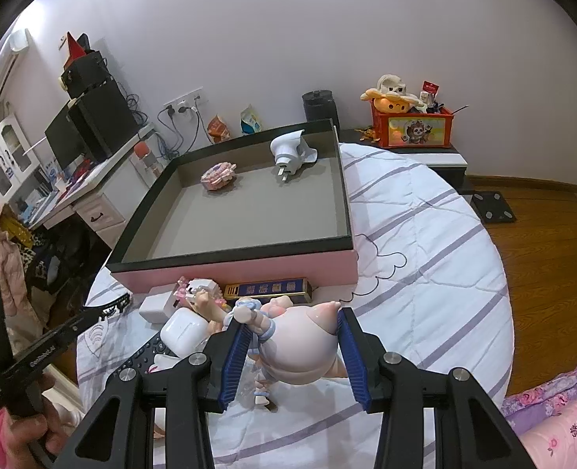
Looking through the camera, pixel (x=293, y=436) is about 12.8 cm away.
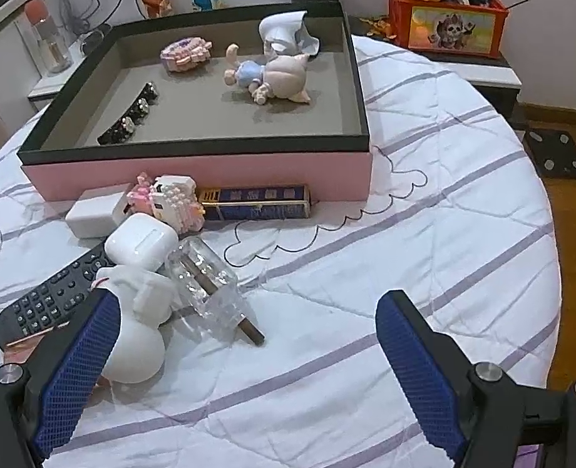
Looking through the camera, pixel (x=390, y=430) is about 18.5 cm away.
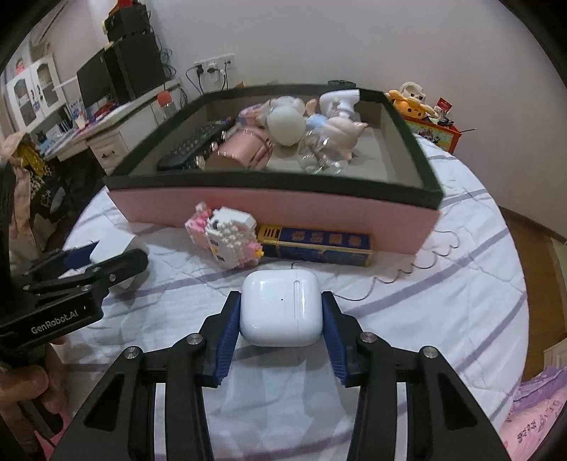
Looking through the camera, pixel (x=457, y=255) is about 13.6 cm away.
